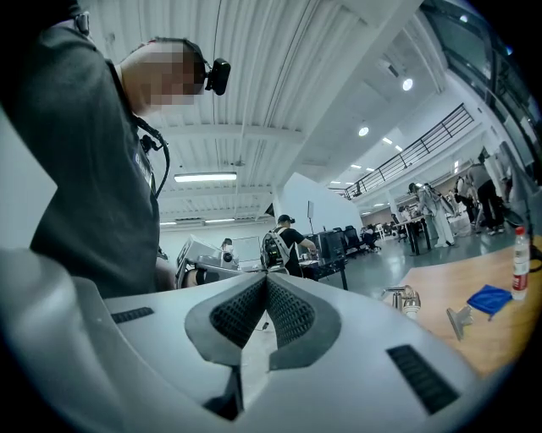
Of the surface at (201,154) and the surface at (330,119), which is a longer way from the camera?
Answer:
The surface at (201,154)
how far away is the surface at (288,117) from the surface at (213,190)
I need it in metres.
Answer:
2.56 m
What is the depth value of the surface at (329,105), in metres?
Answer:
1.24 m
